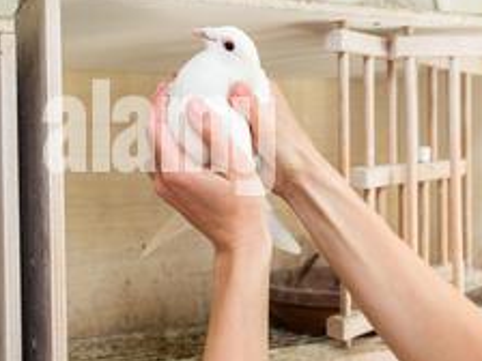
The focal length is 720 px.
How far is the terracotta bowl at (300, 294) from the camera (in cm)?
126.1
